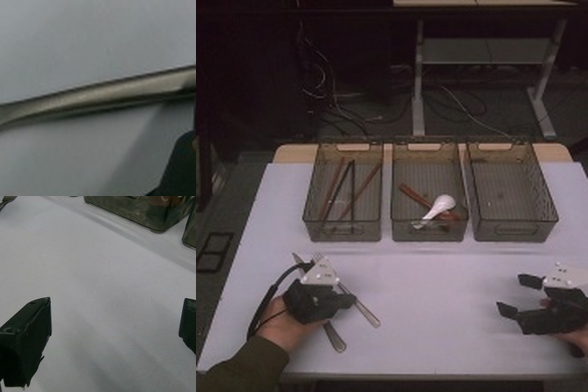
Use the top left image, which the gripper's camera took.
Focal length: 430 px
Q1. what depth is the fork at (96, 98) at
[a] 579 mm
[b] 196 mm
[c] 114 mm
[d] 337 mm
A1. c

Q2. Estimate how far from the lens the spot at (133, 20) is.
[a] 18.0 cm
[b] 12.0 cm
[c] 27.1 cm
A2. b

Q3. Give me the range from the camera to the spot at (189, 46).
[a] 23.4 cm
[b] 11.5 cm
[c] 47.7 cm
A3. b

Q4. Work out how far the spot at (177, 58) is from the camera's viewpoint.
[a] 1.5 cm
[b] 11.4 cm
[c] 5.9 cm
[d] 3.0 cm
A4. b

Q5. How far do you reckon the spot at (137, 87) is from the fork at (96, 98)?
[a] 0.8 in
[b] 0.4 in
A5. b

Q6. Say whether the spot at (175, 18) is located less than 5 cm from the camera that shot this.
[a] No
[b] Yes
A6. a

